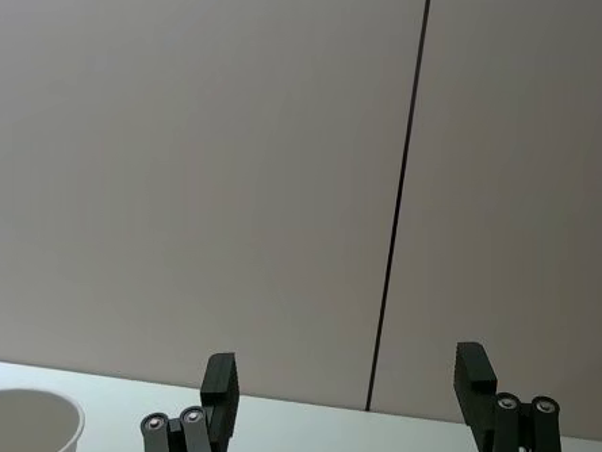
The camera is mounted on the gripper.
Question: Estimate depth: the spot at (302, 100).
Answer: 48.4 cm.

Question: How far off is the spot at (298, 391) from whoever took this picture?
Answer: 55.4 cm.

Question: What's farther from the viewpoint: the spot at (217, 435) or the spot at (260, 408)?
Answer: The spot at (260, 408).

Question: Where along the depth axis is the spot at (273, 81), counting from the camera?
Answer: 48.2 cm.

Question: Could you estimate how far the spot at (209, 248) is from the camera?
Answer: 52.8 cm.

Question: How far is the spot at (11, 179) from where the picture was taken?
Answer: 53.2 cm.

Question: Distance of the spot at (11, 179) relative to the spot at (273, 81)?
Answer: 27.5 cm.

